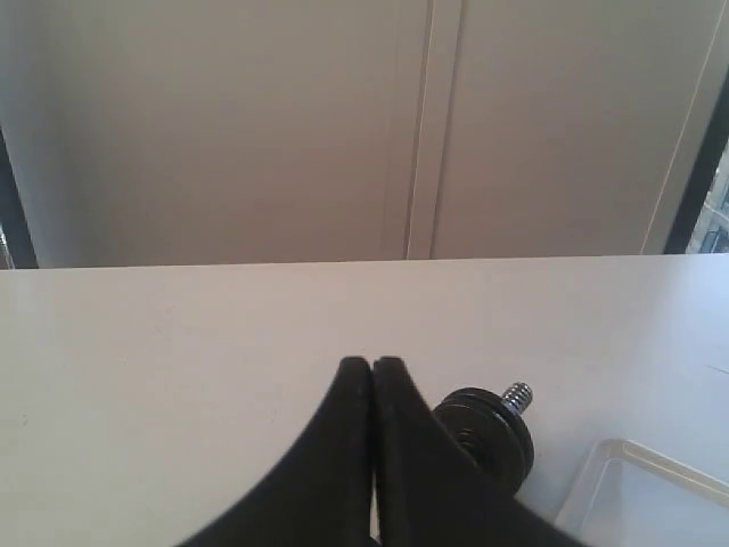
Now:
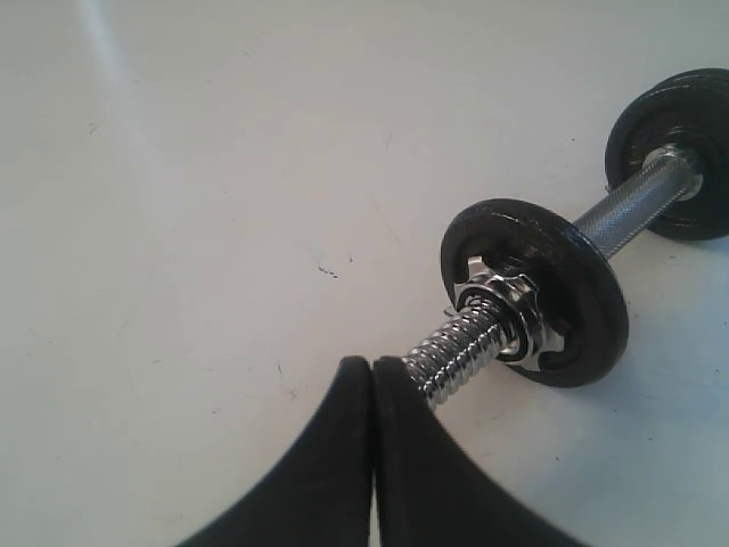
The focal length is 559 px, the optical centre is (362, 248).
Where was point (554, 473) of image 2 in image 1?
out of view
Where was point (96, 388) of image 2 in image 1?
out of view
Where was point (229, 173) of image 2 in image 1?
[144, 466]
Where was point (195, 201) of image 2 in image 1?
[116, 498]
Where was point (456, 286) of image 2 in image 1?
out of view
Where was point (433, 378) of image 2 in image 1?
out of view
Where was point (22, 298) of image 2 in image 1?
out of view
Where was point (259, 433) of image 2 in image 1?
out of view
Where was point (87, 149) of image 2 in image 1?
[22, 448]
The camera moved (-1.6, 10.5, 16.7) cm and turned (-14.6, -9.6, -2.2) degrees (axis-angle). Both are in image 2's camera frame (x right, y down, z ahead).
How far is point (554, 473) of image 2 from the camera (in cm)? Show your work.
In image 1: out of view, so can't triangulate
Estimated depth ≈ 23.5 cm
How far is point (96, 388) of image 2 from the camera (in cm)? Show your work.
In image 1: out of view, so can't triangulate
Estimated depth ≈ 26.9 cm
